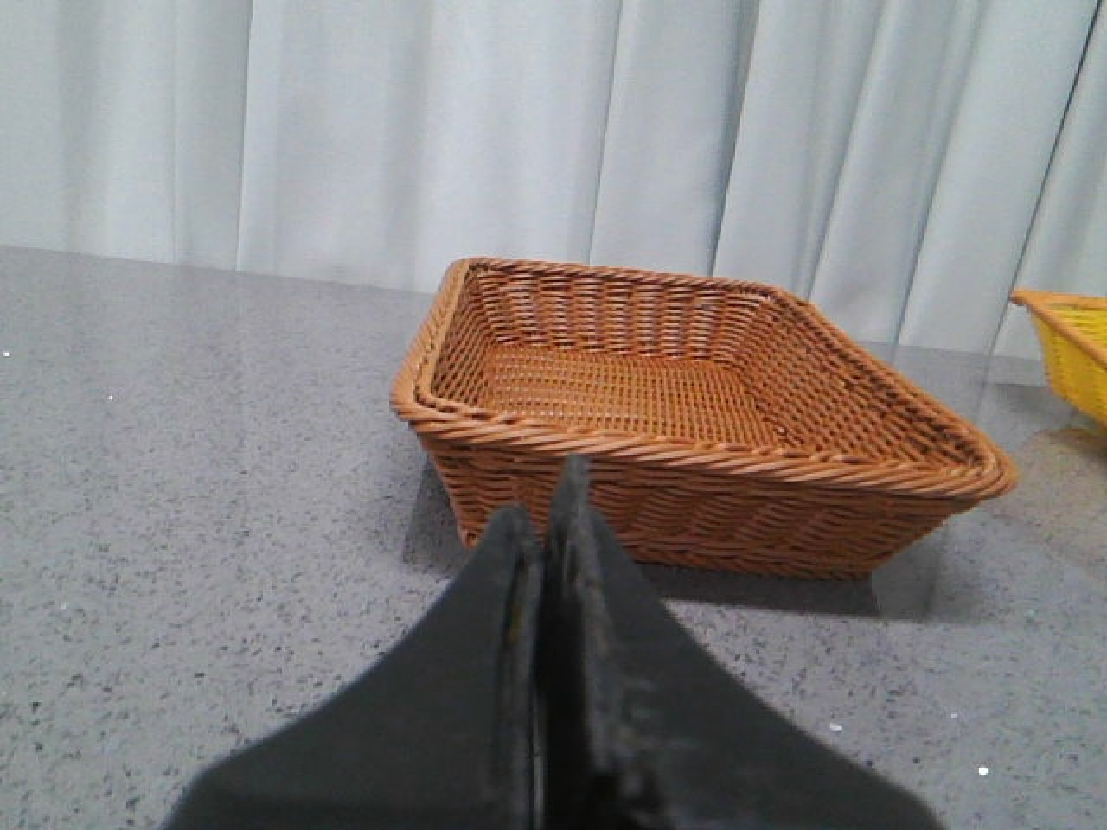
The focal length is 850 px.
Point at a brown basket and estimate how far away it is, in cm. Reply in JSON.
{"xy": [666, 407], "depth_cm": 51.5}
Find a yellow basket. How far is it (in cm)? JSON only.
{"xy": [1081, 358], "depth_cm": 57.0}
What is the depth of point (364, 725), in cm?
6.6
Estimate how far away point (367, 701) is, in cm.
7.0
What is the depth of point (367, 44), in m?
0.72
